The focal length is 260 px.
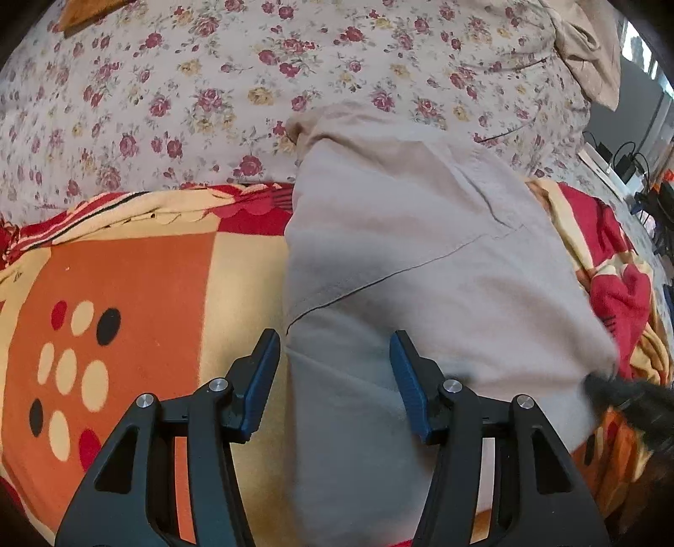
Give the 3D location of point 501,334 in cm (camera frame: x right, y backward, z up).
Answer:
(8.9, -11.5, -3.1)

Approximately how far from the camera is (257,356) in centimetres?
9.7

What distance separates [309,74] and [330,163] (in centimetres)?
15.2

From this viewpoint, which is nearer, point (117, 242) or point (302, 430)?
point (302, 430)

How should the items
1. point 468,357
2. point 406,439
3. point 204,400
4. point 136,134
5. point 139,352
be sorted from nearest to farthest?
point 204,400
point 406,439
point 468,357
point 139,352
point 136,134

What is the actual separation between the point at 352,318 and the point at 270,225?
0.15m

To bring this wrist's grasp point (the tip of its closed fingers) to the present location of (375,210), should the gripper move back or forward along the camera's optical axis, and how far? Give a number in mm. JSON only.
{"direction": "forward", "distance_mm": 24}

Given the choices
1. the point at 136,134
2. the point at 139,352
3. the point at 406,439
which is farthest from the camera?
the point at 136,134

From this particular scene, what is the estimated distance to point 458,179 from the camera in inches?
6.37

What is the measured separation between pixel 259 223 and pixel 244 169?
0.07 m

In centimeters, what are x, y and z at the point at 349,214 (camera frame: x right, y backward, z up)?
(0.9, -15.6, 3.7)

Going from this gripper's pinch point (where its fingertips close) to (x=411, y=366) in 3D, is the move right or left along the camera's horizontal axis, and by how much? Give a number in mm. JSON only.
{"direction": "right", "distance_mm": 29}

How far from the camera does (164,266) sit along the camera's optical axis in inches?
7.59

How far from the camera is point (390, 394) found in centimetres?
10.3

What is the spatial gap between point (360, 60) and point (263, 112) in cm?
13.6

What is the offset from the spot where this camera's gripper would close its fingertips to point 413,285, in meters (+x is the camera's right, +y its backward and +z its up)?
(0.042, -0.002, 0.030)

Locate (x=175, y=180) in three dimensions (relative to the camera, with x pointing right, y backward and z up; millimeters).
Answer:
(-181, -244, 109)

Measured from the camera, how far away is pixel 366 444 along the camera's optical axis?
0.09 metres

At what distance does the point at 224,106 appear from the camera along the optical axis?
0.717 ft

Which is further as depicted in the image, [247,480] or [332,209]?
[332,209]

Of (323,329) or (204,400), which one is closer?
(204,400)

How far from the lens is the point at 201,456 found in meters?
0.05

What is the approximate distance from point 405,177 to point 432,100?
200mm

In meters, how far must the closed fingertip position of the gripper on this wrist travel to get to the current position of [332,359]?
0.01

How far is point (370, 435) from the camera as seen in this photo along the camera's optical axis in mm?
92

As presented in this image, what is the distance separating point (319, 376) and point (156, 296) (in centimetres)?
14.9

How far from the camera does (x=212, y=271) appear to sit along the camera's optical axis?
19.3 centimetres
